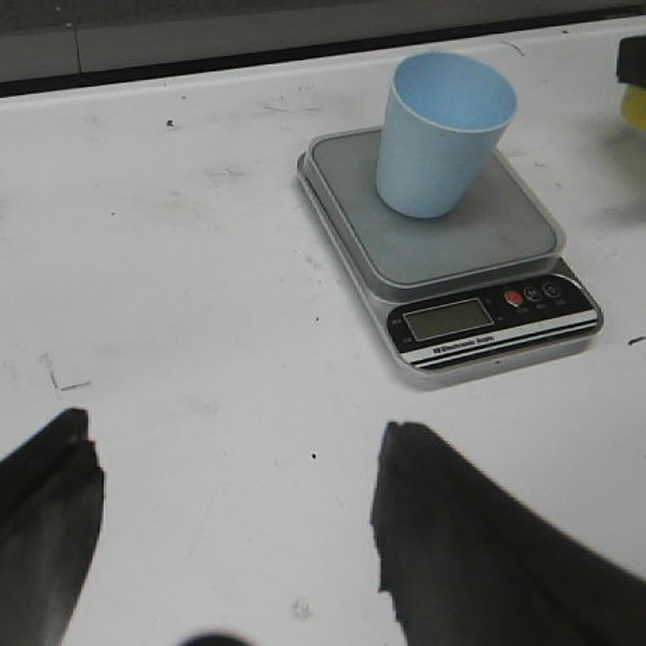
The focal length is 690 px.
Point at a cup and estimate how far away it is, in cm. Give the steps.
Pixel: (453, 104)
Edges: (396, 208), (471, 58)
Size in pixels = √((471 − 396)² + (208 − 58)²) = 168 px
True size ≈ 10.1 cm
Depth = focal length × true size ÷ size in pixels = 690 × 10.1 ÷ 168 = 41.5 cm
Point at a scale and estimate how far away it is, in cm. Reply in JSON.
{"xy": [471, 294], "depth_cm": 44.0}
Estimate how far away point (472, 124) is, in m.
0.439
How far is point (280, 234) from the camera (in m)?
0.490
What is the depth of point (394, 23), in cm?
63.9
